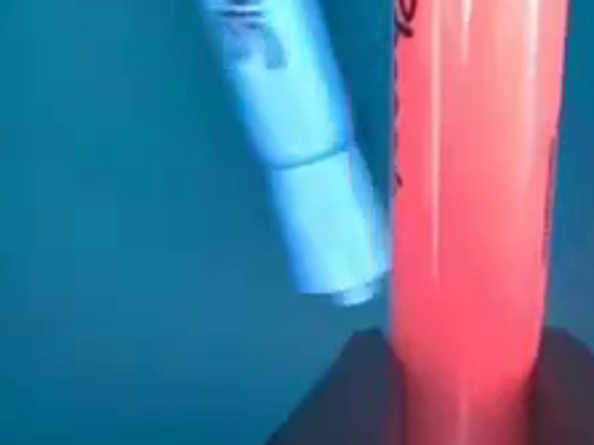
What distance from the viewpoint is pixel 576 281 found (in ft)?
0.55

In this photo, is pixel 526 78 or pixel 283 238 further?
pixel 283 238

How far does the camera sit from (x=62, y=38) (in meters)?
0.16

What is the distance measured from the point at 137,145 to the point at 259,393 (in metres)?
0.06

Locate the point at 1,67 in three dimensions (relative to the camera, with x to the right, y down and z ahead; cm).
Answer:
(-5.4, -2.8, 16.3)

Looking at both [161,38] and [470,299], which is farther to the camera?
[161,38]

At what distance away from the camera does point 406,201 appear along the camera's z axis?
0.290 feet

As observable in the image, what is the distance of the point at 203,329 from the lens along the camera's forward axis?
0.582ft

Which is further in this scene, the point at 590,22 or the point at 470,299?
the point at 590,22

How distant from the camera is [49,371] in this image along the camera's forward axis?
0.18 metres

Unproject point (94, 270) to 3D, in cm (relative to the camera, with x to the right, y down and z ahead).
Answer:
(-4.0, 1.0, 17.5)

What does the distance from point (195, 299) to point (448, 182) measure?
99 mm

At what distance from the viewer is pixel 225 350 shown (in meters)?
0.18

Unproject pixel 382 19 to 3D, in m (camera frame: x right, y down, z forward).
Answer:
(0.016, -0.037, 0.155)

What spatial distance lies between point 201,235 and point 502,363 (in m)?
0.09

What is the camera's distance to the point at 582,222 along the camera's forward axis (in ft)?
0.54

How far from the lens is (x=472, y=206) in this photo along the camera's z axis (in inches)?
3.34

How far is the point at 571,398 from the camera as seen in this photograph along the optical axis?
0.271 ft

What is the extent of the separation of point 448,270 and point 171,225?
0.09 metres

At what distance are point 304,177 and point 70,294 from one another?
5.8cm

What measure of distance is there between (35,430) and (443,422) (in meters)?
0.12
